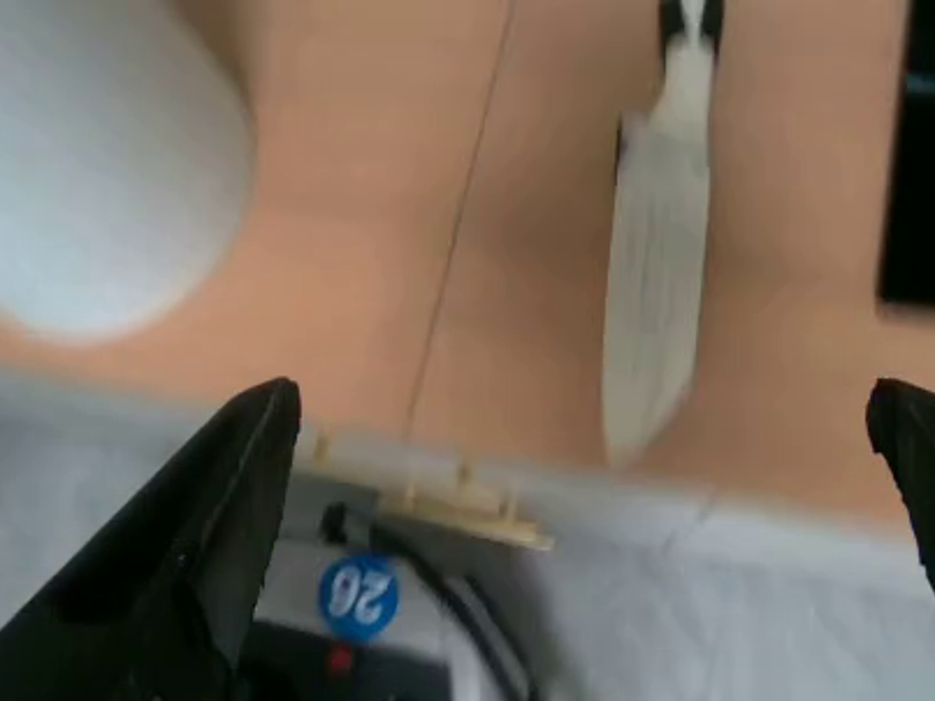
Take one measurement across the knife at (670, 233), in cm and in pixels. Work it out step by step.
True span ≈ 4.6 cm
Edge pixels: (614, 229), (706, 236)
Apparent span = √((706 - 614)² + (236 - 229)²) = 92 px
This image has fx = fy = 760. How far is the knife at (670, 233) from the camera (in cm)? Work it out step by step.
Depth = focal length · true span / apparent span = 760 · 4.6 / 92 = 38.0 cm
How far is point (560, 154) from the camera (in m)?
0.387
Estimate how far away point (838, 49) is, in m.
0.390
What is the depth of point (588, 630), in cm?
104.8
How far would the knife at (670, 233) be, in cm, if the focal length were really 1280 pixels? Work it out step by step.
Depth = focal length · true span / apparent span = 1280 · 4.6 / 92 = 64.0 cm
